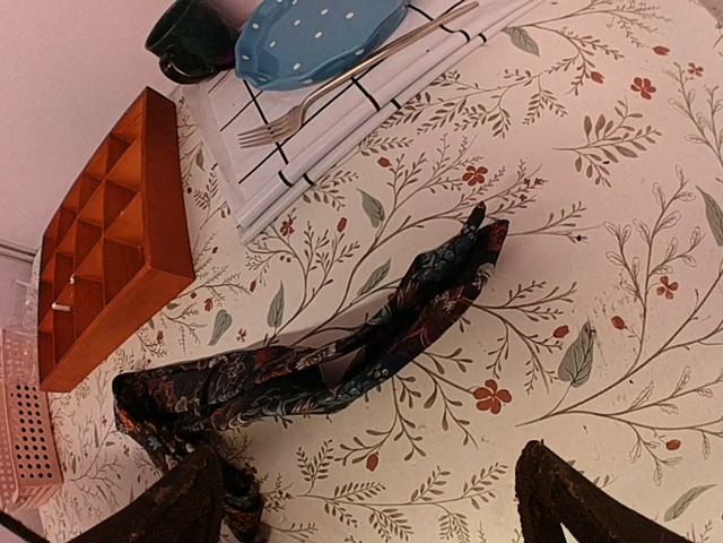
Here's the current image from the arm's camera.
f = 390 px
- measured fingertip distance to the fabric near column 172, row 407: 257mm.
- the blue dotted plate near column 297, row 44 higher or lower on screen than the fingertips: Higher.
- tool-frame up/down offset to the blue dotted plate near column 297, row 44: 143mm up.
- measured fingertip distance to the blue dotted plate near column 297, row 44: 350mm.
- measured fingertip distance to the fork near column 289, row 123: 278mm.
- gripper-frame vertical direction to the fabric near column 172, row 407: Down.
